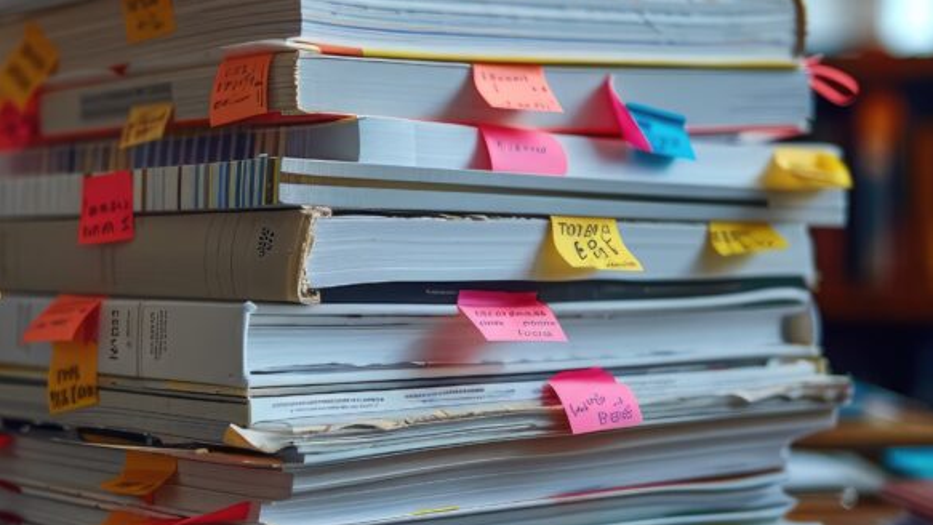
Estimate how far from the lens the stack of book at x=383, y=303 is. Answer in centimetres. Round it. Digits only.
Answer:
91
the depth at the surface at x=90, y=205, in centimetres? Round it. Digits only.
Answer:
98
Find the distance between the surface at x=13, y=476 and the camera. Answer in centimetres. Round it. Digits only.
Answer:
99
